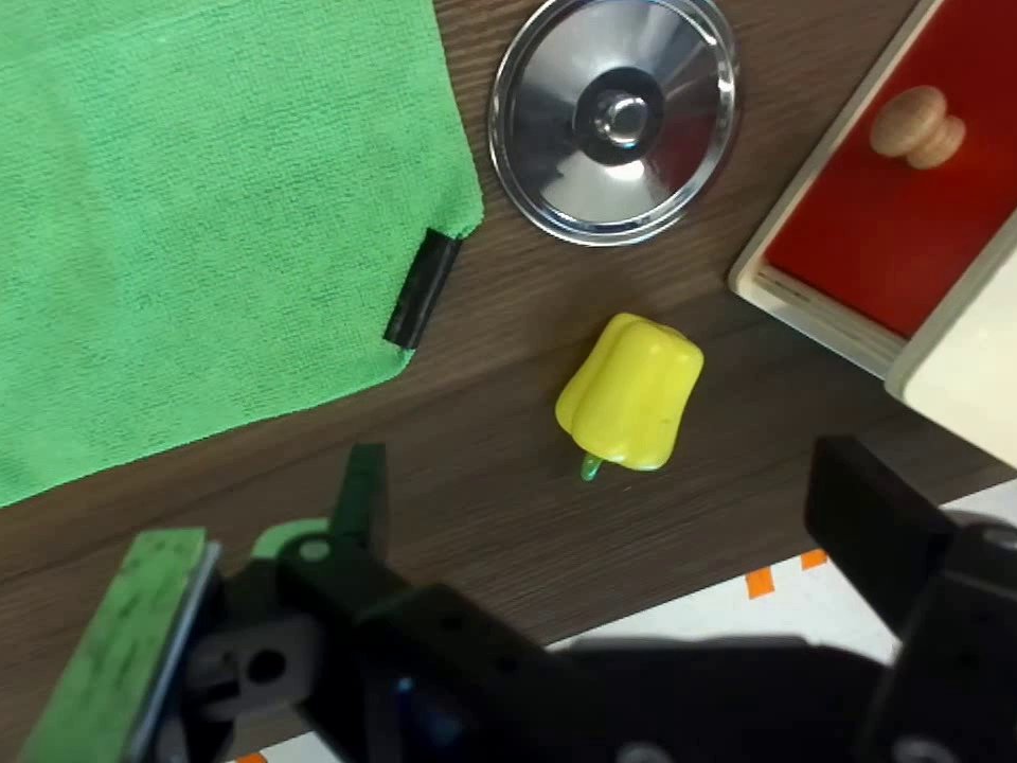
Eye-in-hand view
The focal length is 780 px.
Quick one: the yellow pepper at column 623, row 398 wider than 4.3 in? Yes or no?
No.
How far should the yellow pepper at column 623, row 398 move left/right, up/down and forward/back, in the camera's frame, to reach where the metal lid at column 613, row 114 is? Give it in inches.
Left by 0.3 in, up by 4.1 in, back by 0.6 in.
